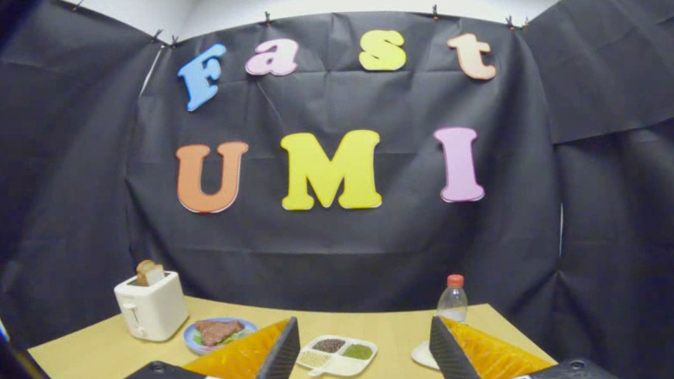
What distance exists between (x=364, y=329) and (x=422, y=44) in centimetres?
125.5

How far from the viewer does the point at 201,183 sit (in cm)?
100.9

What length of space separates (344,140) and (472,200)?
53.7 centimetres

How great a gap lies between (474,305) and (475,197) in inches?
17.78

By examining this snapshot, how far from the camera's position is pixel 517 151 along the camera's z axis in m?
0.911

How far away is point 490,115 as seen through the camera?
93.5cm

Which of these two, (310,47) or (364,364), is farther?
(310,47)

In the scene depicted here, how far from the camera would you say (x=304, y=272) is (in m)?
0.949

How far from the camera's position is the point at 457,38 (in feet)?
3.277

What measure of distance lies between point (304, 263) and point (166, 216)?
2.075ft

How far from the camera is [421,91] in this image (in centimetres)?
99.2

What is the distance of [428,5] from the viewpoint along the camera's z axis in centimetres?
102.5

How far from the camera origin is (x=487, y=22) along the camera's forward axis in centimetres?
100.0

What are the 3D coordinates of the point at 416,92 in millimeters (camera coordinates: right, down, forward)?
(303, -442, 994)

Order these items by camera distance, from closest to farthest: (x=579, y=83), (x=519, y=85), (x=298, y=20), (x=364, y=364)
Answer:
(x=364, y=364), (x=579, y=83), (x=519, y=85), (x=298, y=20)

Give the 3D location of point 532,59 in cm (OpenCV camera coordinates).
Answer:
(91.6, -75.8, 93.9)

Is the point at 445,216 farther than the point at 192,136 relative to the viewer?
No

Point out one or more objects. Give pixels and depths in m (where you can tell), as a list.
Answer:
- clear bottle [452,301]
- white toaster [151,304]: 0.474 m
